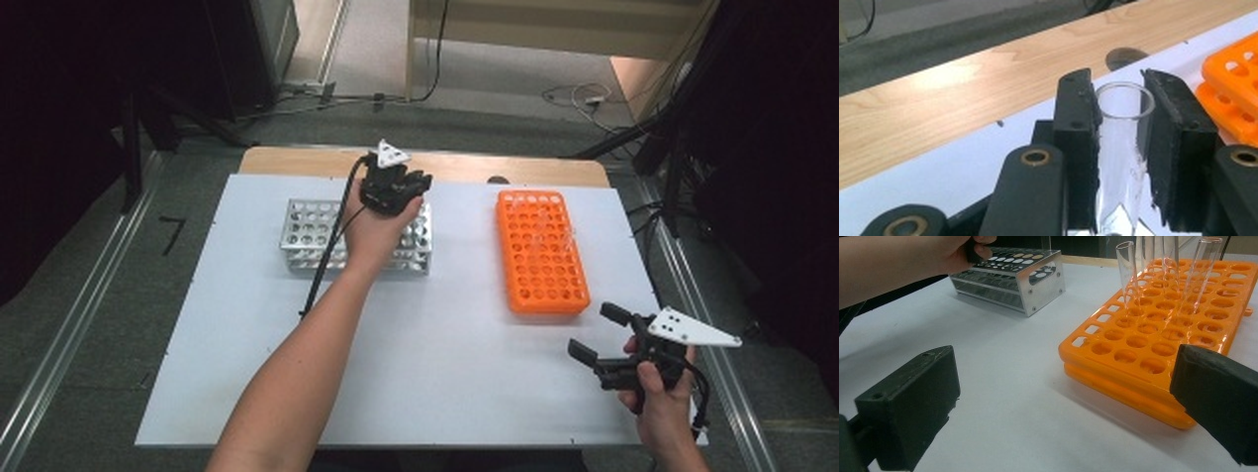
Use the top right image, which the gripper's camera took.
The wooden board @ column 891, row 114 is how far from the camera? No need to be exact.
Approximately 12 inches.
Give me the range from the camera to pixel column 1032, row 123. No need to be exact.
Approximately 11 inches.
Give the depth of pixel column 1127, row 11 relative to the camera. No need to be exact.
Approximately 16 inches.
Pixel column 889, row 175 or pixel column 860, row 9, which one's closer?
Pixel column 889, row 175.
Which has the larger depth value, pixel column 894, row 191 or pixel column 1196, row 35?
Pixel column 1196, row 35.
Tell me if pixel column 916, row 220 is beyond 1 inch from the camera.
Yes.
